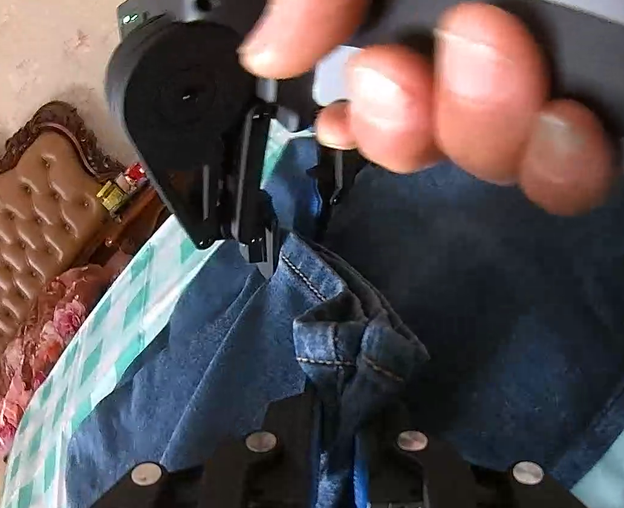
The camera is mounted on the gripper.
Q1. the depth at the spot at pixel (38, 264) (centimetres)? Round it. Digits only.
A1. 130

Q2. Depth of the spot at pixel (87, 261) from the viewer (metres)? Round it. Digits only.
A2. 1.38

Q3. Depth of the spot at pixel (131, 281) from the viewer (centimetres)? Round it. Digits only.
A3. 48

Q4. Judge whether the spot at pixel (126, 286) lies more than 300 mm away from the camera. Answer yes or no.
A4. Yes.

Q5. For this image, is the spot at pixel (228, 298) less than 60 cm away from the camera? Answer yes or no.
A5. Yes.

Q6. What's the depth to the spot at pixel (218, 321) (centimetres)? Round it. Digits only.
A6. 25

